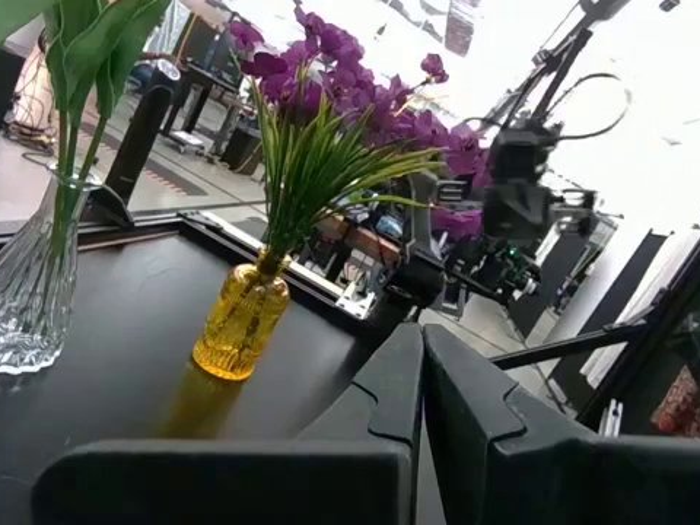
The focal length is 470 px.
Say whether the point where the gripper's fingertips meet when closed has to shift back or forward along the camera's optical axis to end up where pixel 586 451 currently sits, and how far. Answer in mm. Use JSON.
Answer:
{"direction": "back", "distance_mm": 71}

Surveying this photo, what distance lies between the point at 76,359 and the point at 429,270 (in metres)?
0.481

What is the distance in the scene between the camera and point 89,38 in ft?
0.909

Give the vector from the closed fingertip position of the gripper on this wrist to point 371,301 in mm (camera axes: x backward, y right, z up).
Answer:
(-732, 21, -49)

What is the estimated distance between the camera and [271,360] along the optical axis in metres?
0.533

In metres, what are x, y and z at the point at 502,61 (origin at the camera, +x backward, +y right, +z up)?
(-4.614, 1.521, 1.999)

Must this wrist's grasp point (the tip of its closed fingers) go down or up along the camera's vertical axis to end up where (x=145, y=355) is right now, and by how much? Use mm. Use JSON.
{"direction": "down", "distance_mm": 63}

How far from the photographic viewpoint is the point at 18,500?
262 millimetres

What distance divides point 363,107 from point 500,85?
4.865 metres

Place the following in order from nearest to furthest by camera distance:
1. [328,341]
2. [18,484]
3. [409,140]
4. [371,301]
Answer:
[18,484] → [409,140] → [328,341] → [371,301]

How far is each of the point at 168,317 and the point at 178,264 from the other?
151mm

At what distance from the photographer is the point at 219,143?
557.4cm

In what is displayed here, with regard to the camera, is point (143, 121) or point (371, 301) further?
point (143, 121)

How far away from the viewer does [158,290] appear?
0.552 m

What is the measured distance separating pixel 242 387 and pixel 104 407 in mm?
131

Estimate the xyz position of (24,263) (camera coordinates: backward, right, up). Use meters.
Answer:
(-0.326, -0.215, -0.001)

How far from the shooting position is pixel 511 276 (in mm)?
1819

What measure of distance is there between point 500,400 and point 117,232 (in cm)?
64.3

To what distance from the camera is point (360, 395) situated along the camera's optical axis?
0.230ft

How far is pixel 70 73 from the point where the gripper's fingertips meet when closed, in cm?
28.5

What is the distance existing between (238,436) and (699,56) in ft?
13.497

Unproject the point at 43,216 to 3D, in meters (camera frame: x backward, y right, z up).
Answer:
(-0.323, -0.201, 0.030)

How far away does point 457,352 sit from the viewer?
0.283ft

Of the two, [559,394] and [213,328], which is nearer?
[213,328]

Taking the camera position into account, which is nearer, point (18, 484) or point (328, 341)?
point (18, 484)

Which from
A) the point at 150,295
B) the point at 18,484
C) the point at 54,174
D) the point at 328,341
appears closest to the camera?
the point at 18,484

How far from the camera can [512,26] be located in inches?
174.96
